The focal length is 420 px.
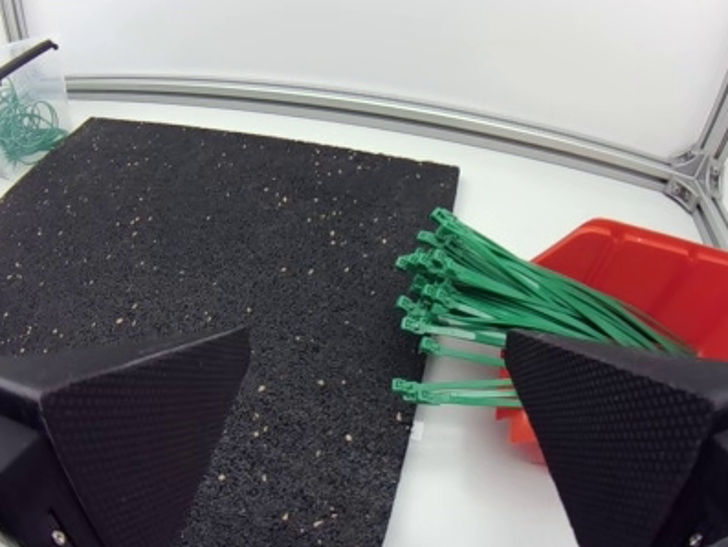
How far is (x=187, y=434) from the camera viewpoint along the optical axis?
0.076 m

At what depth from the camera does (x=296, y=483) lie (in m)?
0.246

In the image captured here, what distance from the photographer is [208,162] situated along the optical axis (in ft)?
1.539

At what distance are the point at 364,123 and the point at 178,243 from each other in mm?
309

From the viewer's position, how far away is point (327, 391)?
0.954ft

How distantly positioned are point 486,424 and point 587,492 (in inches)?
9.32

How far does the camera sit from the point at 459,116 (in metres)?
0.514

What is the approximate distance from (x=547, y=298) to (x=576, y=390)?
0.211m

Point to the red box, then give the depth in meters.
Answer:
(673, 289), 0.264 meters

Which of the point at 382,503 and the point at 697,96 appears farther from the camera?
the point at 697,96

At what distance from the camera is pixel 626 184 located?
49.5 centimetres

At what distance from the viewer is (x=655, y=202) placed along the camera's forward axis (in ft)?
1.548

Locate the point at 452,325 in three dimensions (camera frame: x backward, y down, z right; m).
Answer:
(-0.252, 0.033, 0.054)

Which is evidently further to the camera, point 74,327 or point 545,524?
point 74,327

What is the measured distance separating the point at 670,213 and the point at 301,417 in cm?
52.7

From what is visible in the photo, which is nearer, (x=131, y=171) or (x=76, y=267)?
(x=76, y=267)

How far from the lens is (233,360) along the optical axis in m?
0.097

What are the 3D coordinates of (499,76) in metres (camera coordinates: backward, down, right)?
(-0.491, -0.261, 0.181)
